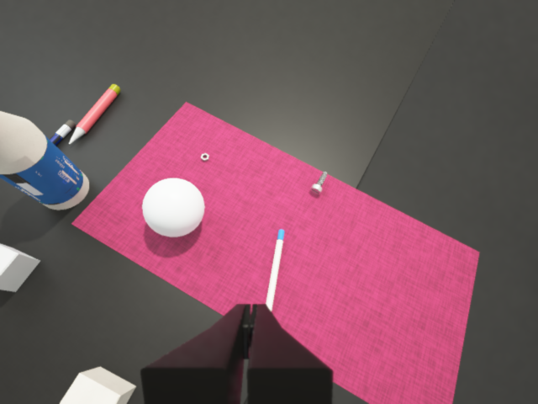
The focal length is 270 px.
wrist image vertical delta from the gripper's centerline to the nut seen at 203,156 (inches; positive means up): +2.5
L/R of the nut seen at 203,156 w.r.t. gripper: left
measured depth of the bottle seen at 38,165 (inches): 10.4
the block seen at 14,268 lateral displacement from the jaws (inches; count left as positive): +9.9
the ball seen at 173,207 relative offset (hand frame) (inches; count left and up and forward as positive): +3.6, +0.7, +6.1
